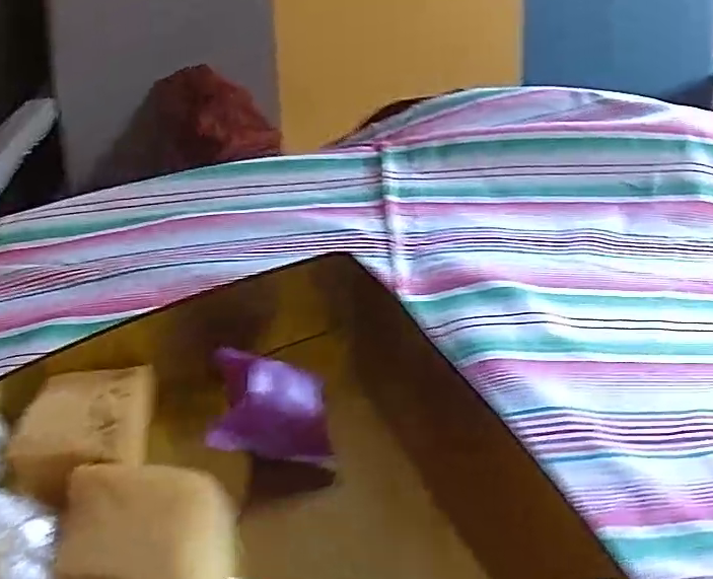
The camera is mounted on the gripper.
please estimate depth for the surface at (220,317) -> around 321 mm
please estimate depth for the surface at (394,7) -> around 903 mm
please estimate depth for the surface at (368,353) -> around 331 mm
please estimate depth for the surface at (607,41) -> around 923 mm
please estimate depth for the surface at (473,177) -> around 495 mm
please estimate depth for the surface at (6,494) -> around 235 mm
